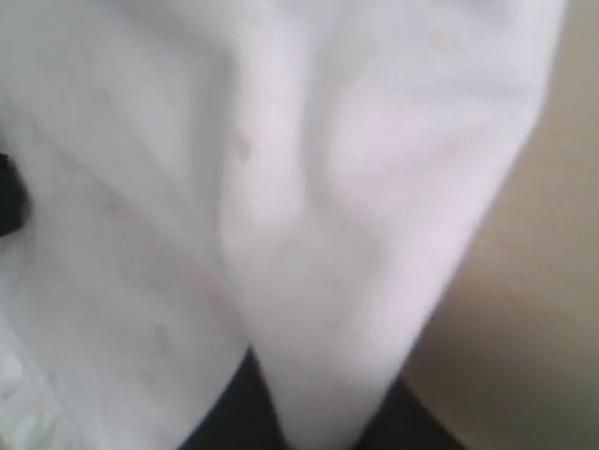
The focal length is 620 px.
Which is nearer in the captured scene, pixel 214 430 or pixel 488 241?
pixel 214 430

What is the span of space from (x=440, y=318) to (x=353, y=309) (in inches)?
0.63

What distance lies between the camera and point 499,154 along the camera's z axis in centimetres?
10.2

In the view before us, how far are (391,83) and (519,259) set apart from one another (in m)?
0.037

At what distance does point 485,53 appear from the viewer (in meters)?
0.099

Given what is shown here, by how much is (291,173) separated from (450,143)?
34 millimetres

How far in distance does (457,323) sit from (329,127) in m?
0.043

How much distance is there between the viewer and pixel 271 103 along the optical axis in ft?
0.417

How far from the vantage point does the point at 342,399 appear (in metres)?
0.091

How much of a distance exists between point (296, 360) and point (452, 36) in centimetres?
5.9

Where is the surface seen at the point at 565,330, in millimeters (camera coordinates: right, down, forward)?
(41, 16, 97)

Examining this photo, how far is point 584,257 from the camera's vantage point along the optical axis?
93mm

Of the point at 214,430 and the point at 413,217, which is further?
the point at 413,217

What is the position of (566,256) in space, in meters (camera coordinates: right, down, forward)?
(0.041, 0.005, 0.095)

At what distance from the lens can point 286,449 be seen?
0.255 ft

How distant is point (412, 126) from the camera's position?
109 millimetres

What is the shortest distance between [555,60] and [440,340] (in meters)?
0.053

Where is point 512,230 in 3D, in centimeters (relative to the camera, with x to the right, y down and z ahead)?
(3.5, 0.1, 10.2)

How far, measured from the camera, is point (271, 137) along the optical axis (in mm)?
128

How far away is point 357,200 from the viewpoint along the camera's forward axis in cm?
11.7
